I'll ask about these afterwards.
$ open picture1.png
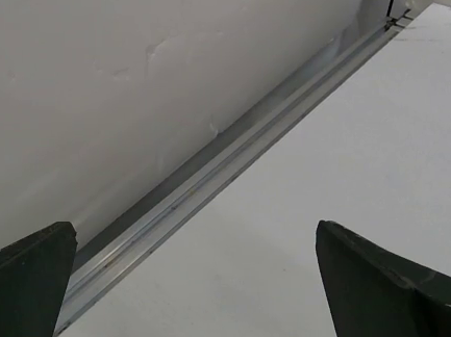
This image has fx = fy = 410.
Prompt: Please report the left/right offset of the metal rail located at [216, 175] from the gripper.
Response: 1.4 cm right

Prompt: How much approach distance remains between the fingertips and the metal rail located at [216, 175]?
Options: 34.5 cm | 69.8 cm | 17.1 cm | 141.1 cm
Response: 17.1 cm

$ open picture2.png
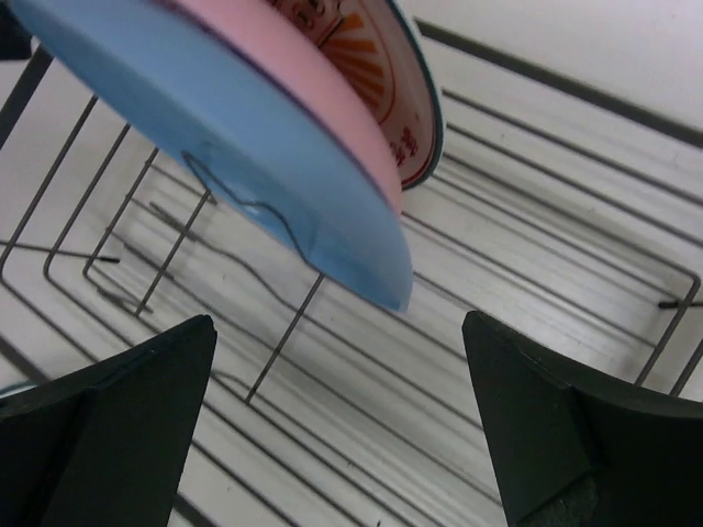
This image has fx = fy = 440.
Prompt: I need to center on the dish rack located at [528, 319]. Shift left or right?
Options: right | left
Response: right

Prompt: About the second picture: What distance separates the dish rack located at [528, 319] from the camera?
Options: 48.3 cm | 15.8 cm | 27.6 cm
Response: 27.6 cm

